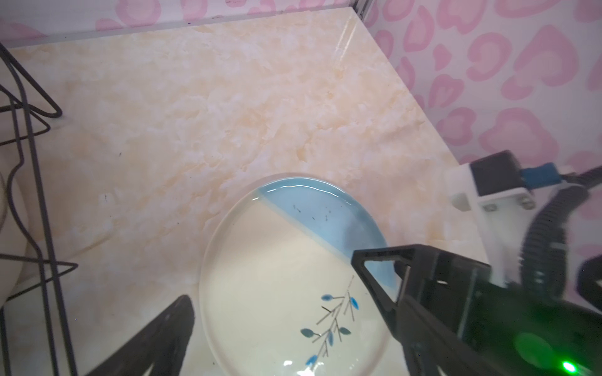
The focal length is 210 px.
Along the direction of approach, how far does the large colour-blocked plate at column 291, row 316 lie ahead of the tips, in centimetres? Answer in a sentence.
The along-axis distance from the fingertips to the large colour-blocked plate at column 291, row 316 works out to 7.5 centimetres.

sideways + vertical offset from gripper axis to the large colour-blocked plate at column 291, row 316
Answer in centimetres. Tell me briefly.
Move the gripper 0.1 centimetres right and 11.7 centimetres down.

